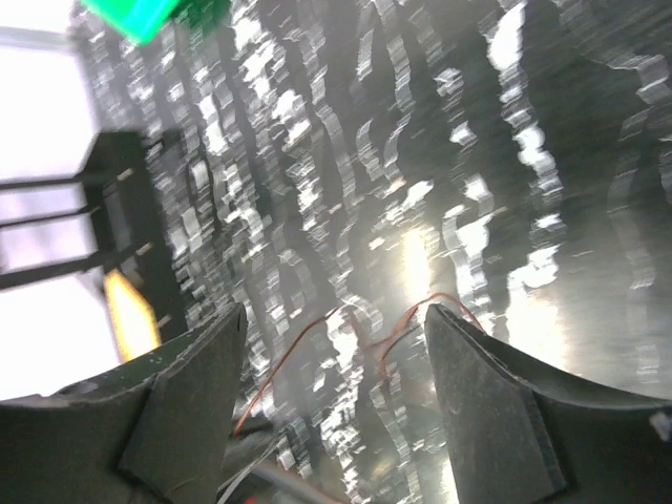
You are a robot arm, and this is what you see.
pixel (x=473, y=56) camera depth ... 0.23m
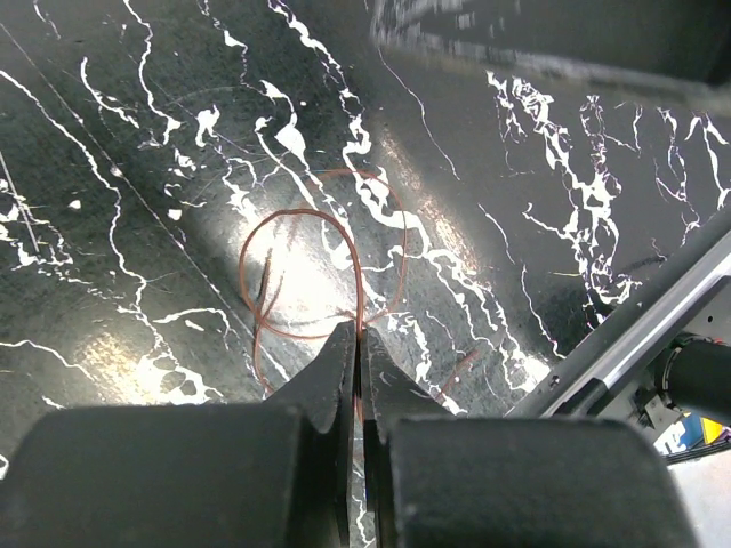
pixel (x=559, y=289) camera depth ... 0.35m
